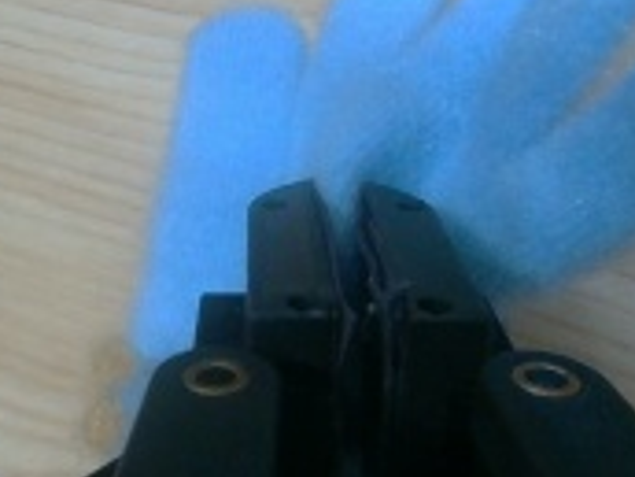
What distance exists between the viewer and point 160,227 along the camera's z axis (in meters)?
0.163

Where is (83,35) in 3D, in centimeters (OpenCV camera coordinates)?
(-5.8, -5.0, 19.2)

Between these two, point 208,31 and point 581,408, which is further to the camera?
point 208,31

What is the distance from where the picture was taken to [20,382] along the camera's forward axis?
156 mm

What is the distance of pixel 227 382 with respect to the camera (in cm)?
7.2

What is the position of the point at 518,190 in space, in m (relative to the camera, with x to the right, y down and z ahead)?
(0.034, -0.008, 0.138)

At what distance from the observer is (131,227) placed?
0.543 feet

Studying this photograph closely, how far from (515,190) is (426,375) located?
6.7 centimetres

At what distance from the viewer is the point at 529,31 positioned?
15.4 cm

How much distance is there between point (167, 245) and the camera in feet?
0.525

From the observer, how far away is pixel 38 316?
0.528ft

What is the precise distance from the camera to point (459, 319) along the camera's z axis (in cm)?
7.7

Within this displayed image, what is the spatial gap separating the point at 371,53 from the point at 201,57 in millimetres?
40

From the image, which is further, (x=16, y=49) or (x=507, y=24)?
(x=16, y=49)

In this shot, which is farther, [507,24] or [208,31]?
[208,31]

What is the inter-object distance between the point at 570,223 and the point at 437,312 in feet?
0.195

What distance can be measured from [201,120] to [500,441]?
11.8 cm

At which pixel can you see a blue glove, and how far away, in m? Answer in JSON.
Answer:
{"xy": [430, 90], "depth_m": 0.149}
